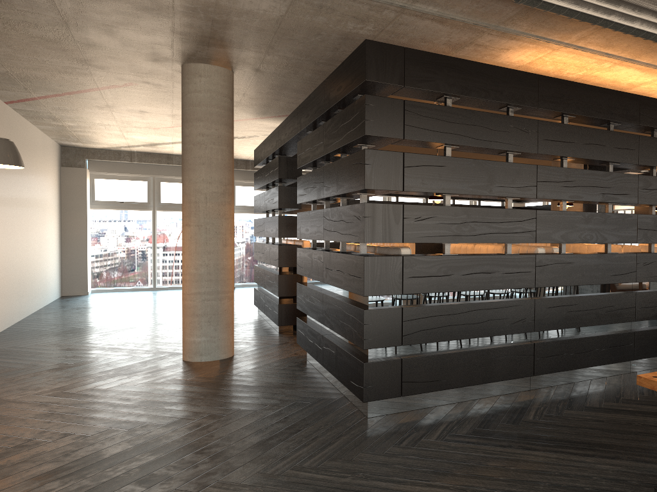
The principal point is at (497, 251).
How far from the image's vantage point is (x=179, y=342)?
6557 millimetres

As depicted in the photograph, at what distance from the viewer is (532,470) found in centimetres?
309

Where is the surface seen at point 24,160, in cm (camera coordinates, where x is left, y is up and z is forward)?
(735, 141, 829)

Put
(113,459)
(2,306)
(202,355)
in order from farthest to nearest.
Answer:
(2,306), (202,355), (113,459)

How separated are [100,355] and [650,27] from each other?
635 centimetres

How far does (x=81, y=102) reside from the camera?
7.25 m

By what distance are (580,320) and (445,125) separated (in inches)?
84.2

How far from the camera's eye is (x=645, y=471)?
10.2 feet

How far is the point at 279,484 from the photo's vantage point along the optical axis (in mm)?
2884

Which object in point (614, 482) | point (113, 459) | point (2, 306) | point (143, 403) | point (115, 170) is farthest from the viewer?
point (115, 170)

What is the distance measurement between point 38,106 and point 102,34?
406 cm

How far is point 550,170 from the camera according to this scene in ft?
15.3

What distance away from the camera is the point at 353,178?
4.04 m

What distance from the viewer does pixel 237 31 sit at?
15.1 feet

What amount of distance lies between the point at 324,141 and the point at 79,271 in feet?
31.9

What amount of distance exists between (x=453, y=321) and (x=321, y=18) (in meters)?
2.67

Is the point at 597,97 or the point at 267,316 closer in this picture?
the point at 597,97

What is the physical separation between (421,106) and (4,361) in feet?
17.2

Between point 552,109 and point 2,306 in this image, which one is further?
point 2,306

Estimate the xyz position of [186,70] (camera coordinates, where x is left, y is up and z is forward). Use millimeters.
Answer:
(3225, 1876, 5517)

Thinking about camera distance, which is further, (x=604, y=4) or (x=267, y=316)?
(x=267, y=316)

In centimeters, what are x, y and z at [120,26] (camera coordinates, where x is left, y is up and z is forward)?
(320, 191, 453)

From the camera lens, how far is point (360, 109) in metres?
3.90
